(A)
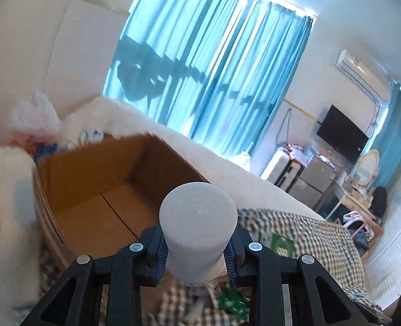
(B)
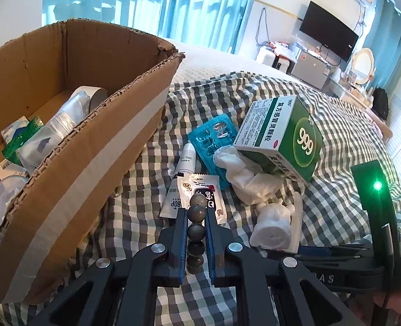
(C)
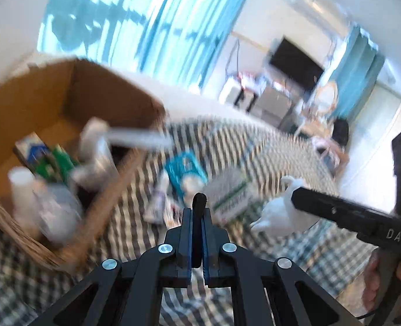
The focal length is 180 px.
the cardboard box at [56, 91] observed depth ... 23.1 cm
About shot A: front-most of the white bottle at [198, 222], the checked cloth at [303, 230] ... the white bottle
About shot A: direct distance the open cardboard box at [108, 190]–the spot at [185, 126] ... 189.5 cm
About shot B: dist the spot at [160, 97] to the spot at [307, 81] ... 181.4 cm
